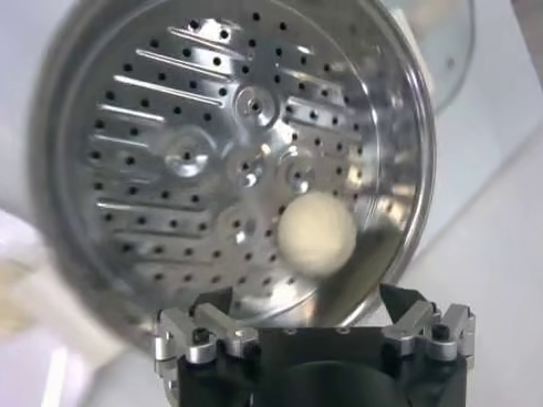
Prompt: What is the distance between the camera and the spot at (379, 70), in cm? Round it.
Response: 32cm

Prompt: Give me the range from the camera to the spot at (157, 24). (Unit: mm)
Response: 282mm

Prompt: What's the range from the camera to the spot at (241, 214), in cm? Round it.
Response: 33cm

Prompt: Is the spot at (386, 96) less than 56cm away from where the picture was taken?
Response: yes

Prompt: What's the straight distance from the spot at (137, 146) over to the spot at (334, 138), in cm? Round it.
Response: 18cm

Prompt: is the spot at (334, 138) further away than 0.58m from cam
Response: no

